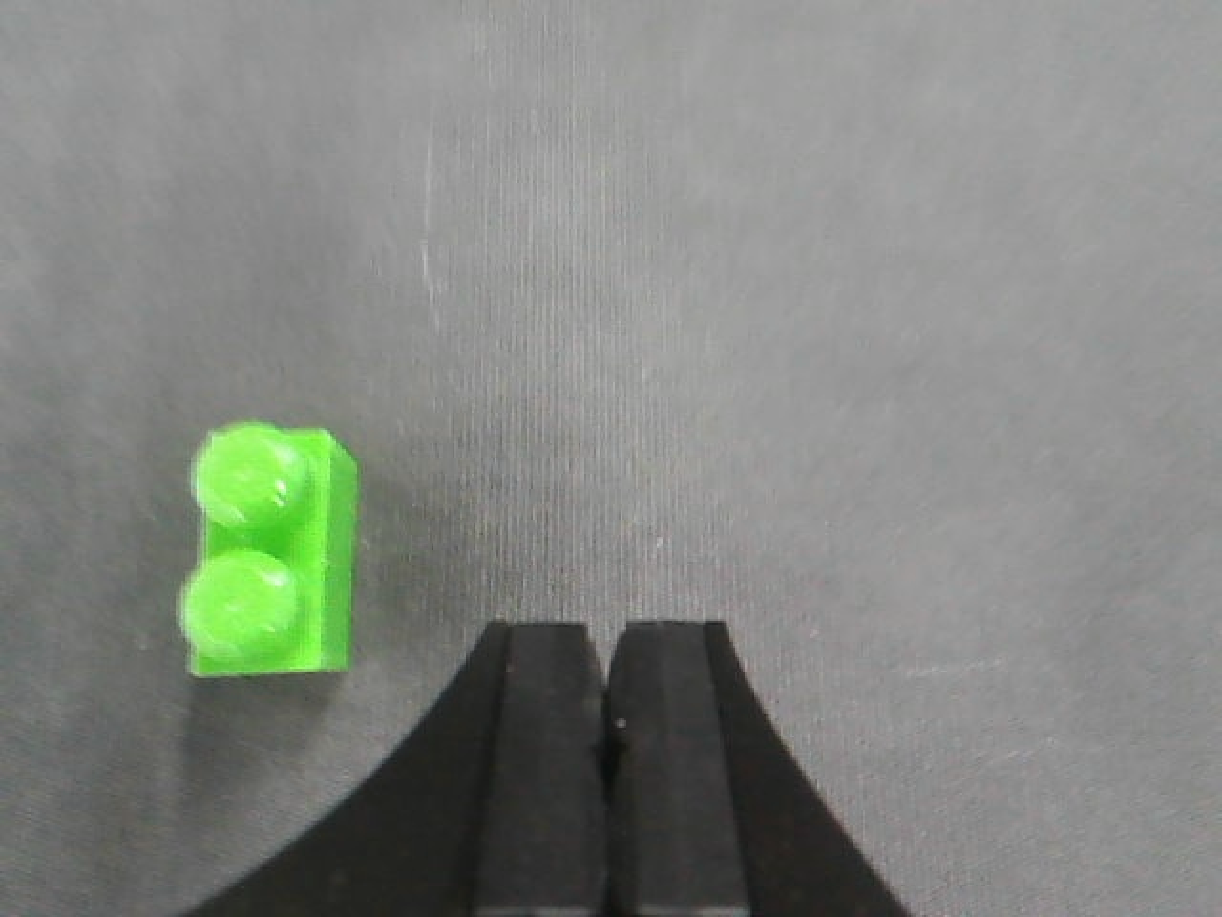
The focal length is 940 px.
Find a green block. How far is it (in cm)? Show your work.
Pixel: (264, 606)
Opposite edges: (262, 673), (275, 428)
Apparent size = √((275 - 262)² + (673 - 428)²) = 245 px
Physical size ≈ 6.1 cm
Depth = focal length · physical size / apparent size = 940 · 6.1 / 245 = 23.4 cm
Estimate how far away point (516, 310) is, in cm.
29.7
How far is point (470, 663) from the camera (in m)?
0.100
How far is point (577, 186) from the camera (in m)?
0.309
